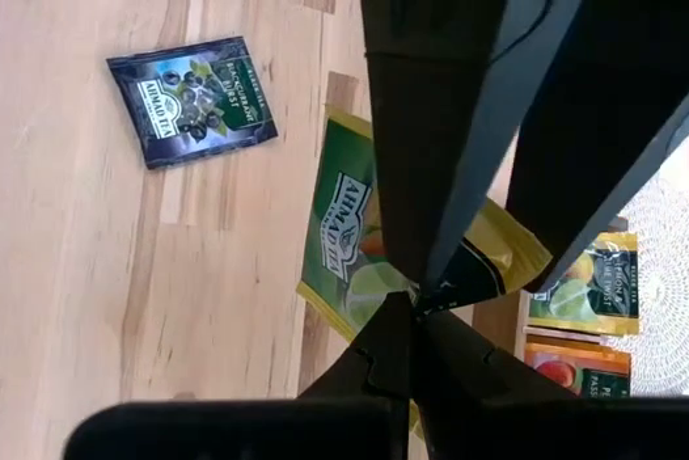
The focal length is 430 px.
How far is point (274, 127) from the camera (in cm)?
25.9
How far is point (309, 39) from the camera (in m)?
0.275
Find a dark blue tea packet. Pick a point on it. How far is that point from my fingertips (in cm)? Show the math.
Where the fingertips would meet: at (415, 308), depth ≈ 10.9 cm
Dark blue tea packet: at (199, 112), depth ≈ 24.3 cm
Forward = object depth - fingertip depth = 24.3 - 10.9 = 13.4 cm
Right of the fingertips ≈ -11.0 cm
Down from the fingertips ≈ -9.0 cm
Distance = sqrt(forward^2 + right^2 + down^2) = sqrt(13.4^2 + (-11.0)^2 + (-9.0)^2) = 19.5 cm
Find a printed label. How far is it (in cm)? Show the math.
Position in the image: (342, 223)
Edge pixels: (332, 273), (350, 178)
Size in the image = sqrt((350 - 332)^2 + (273 - 178)^2) = 97 px
Actual size ≈ 2.8 cm
Depth = focal length * actual size / size in the image = 430 * 2.8 / 97 = 12.4 cm
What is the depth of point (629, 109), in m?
0.082
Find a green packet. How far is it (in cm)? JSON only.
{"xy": [590, 303], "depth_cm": 27.1}
